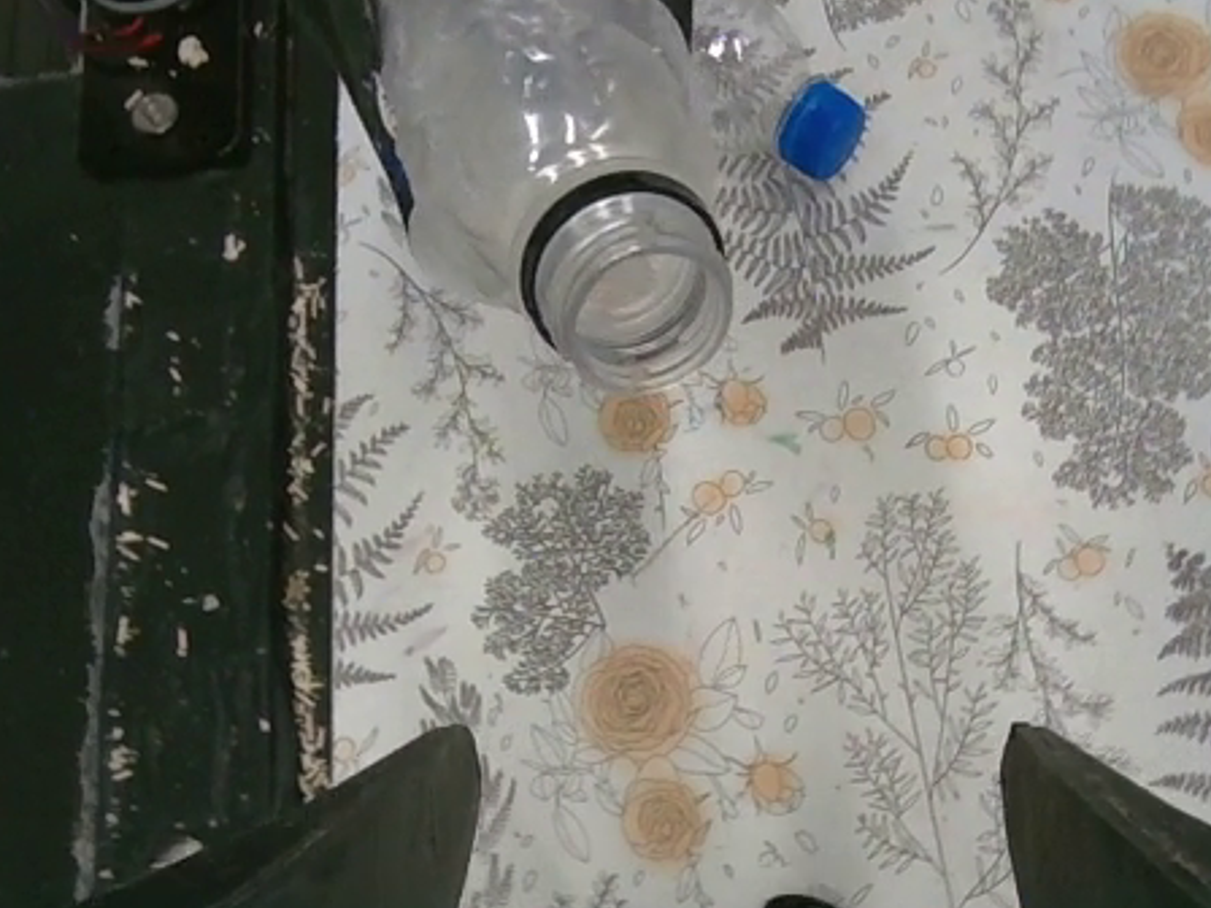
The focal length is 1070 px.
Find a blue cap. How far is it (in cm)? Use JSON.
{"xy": [823, 122], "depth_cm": 36.7}
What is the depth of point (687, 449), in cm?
38.7
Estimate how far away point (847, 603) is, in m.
0.369
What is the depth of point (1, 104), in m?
0.449
